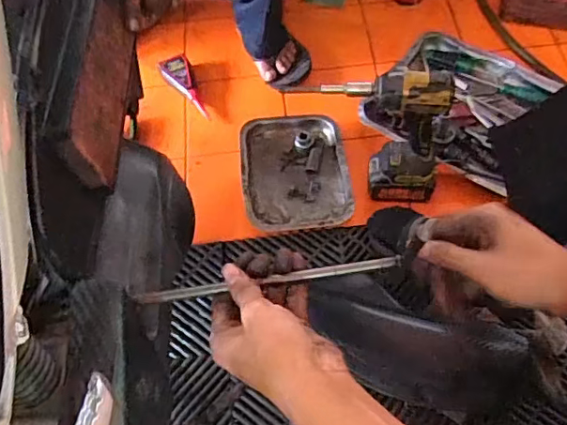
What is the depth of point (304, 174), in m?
0.956
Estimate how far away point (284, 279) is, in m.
0.425
